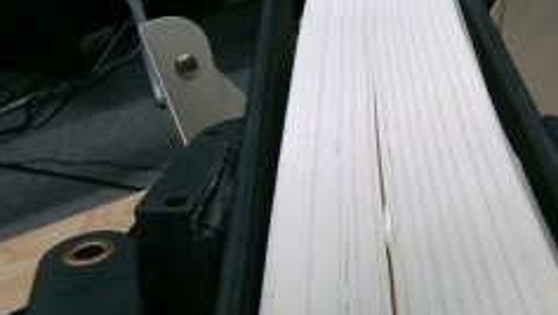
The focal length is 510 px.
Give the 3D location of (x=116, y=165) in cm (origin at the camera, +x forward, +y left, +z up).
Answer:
(145.6, 42.5, -2.3)

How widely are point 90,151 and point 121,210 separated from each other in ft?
3.96

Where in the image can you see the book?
(396, 238)

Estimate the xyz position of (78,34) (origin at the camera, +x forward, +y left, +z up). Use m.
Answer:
(1.832, 0.651, 0.410)

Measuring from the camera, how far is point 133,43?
1961 mm

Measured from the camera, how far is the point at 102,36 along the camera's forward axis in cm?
198.2

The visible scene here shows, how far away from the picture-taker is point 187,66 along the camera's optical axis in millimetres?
224

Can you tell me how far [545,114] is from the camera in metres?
0.26

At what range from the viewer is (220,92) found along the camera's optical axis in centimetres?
23.9

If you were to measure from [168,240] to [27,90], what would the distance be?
1.88 meters

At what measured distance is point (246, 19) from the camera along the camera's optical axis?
206.4 cm

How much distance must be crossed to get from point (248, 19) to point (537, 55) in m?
1.89

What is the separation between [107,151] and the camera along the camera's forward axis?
150.3cm

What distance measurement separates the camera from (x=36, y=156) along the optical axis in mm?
1530

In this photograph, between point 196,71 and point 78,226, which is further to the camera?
point 78,226
